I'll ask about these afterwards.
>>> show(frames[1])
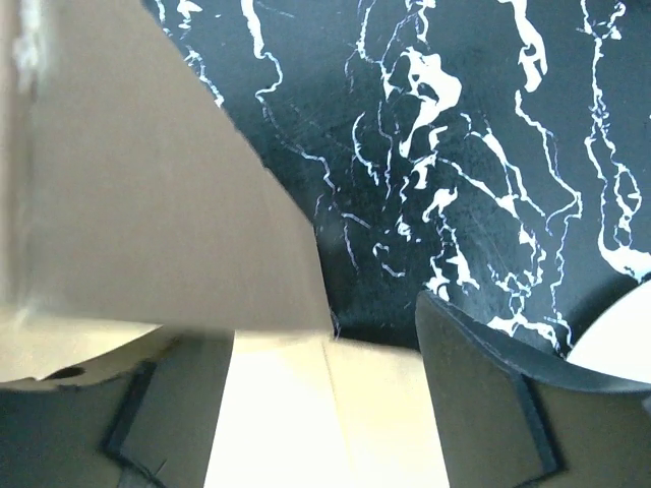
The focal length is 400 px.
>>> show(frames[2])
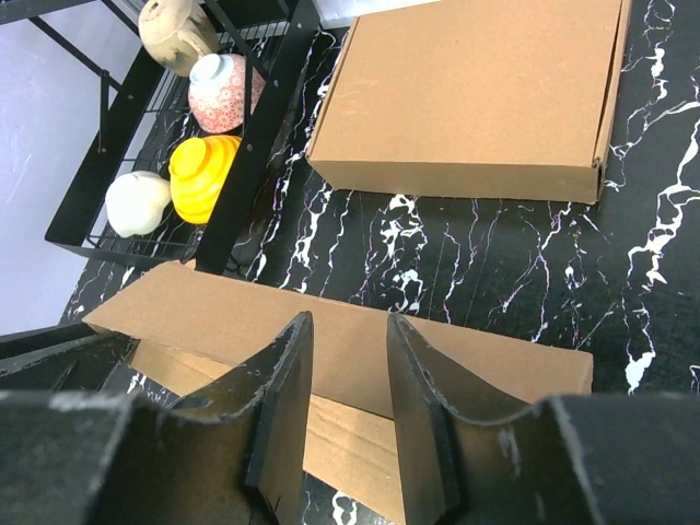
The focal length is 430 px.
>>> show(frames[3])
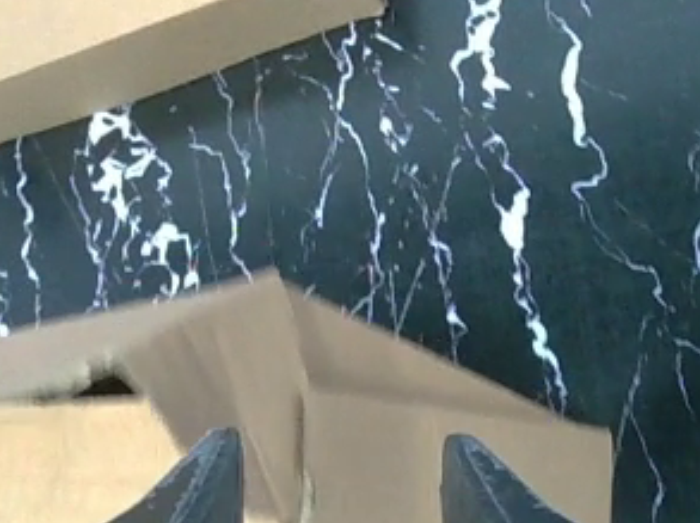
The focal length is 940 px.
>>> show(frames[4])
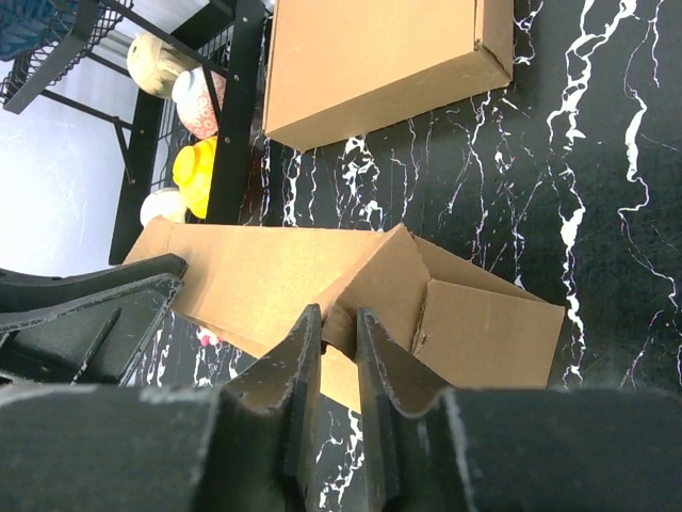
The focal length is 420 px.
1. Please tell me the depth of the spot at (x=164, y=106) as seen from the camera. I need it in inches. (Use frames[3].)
It's 20.9 inches away.
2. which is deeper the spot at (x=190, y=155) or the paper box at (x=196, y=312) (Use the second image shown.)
The spot at (x=190, y=155) lies farther out.
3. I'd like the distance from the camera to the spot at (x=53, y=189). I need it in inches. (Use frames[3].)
The camera is 21.5 inches from the spot at (x=53, y=189).
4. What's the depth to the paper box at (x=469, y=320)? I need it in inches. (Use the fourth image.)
The depth is 8.1 inches.
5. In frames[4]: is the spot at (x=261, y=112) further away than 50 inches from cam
no
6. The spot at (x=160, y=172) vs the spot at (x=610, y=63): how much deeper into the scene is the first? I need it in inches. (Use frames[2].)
I'd say 12.5 inches.
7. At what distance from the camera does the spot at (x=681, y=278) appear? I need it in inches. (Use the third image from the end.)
Maybe 11.9 inches.
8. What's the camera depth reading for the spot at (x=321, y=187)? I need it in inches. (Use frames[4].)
Somewhere near 19.1 inches.
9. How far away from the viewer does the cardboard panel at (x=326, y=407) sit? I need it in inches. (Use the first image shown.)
Somewhere near 9.0 inches.
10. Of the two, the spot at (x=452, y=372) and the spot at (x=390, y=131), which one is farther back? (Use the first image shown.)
The spot at (x=390, y=131) is the farther one.
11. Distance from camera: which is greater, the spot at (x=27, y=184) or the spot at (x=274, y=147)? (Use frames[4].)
The spot at (x=27, y=184) is the more distant one.
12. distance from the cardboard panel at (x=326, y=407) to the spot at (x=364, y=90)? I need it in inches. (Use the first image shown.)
Estimated: 7.1 inches.
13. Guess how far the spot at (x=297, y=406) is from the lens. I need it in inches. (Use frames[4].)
Roughly 2.7 inches from the viewpoint.
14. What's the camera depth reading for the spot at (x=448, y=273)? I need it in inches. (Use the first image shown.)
It's roughly 8.6 inches from the lens.
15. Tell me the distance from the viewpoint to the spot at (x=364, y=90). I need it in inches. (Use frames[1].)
Depth: 8.6 inches.
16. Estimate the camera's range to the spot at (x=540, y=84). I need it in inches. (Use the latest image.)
Close to 12.8 inches.
